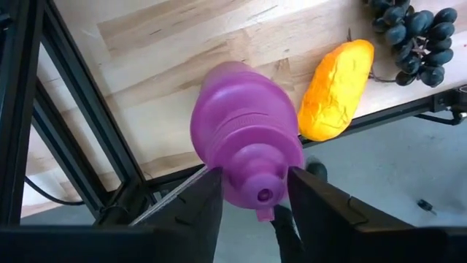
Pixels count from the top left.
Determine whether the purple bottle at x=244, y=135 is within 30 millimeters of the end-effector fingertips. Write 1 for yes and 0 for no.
1
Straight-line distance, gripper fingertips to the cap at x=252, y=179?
Close to 1 centimeter.
